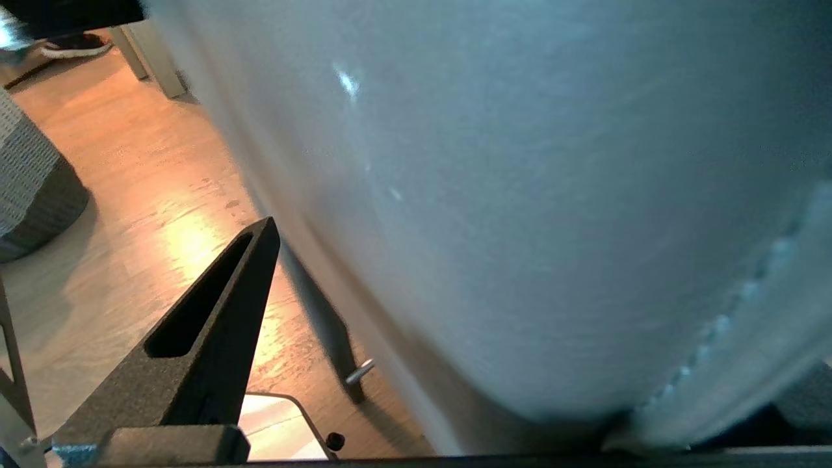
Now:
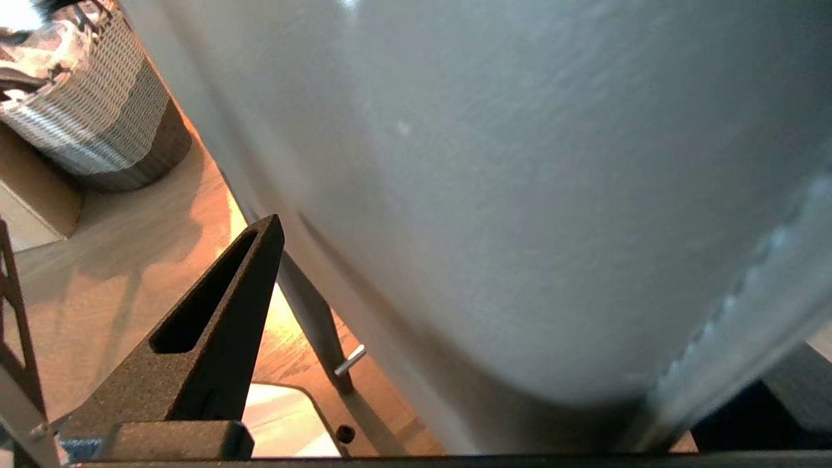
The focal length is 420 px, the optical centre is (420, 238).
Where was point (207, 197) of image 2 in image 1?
[86, 270]
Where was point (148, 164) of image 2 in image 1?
[21, 236]
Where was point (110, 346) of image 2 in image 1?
out of view
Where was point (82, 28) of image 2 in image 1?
out of view
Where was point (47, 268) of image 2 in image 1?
out of view
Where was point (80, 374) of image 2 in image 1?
out of view
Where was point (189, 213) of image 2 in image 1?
[63, 289]
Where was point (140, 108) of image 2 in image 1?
[8, 176]
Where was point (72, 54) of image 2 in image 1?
out of view
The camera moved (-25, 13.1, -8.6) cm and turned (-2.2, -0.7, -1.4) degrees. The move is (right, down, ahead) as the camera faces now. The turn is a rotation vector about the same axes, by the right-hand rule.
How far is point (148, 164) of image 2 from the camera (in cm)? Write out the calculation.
In image 1: (21, 236)
Lens distortion: too large to triangulate
Estimated depth ~ 116.4 cm
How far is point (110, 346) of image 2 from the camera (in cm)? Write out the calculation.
In image 1: out of view, so can't triangulate
Estimated depth ~ 87.4 cm
